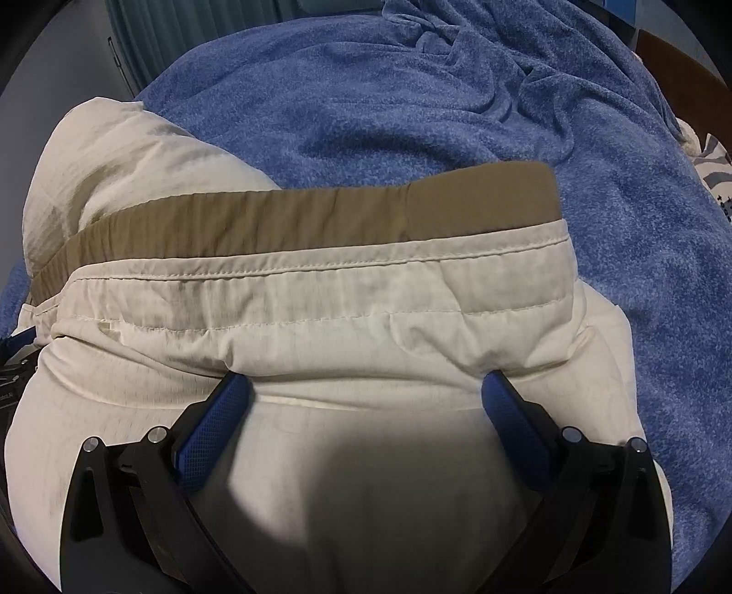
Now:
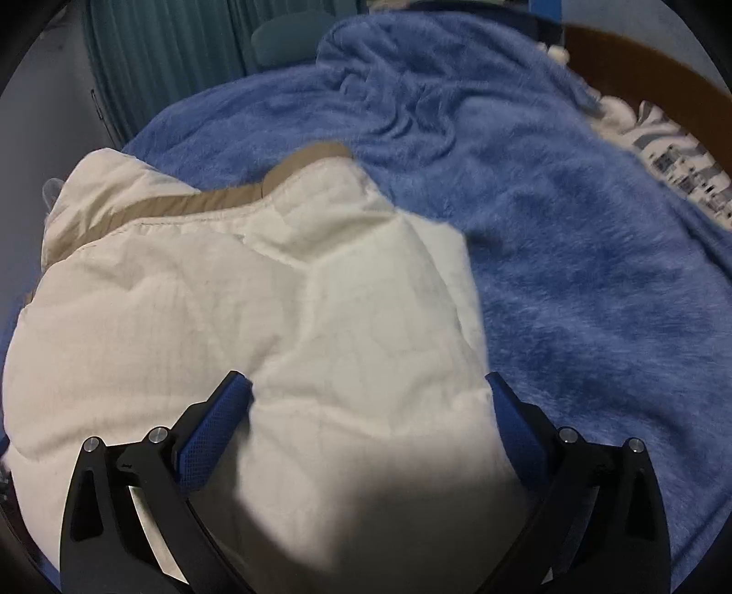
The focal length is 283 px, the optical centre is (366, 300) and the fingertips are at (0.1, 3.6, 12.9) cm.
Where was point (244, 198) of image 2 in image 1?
[375, 226]
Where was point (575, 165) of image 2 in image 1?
[715, 244]
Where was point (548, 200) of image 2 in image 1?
[690, 278]
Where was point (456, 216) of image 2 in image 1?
[610, 274]
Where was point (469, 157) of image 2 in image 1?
[612, 186]
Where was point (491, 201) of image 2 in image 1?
[639, 261]
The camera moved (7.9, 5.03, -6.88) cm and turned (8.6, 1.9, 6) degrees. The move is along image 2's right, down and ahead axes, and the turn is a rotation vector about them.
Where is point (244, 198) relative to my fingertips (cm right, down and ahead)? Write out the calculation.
In image 1: (375, 226)
Lens distortion: too large to triangulate
Depth: about 16.4 cm
Right of the camera: about -8.0 cm
Down from the camera: about -6.7 cm
From the fingertips = (right, down, depth) - fingertips = (-8.0, -6.7, 16.4) - (0.1, 3.6, 12.9) = (-8.1, -10.3, 3.5) cm
Between the fingers? no
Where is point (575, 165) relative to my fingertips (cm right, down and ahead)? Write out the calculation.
In image 1: (715, 244)
Lens distortion: too large to triangulate
Depth: about 16.0 cm
Right of the camera: about 16.7 cm
Down from the camera: about -10.8 cm
From the fingertips = (right, down, depth) - fingertips = (16.7, -10.8, 16.0) - (0.1, 3.6, 12.9) = (16.6, -14.4, 3.1) cm
Between the fingers? no
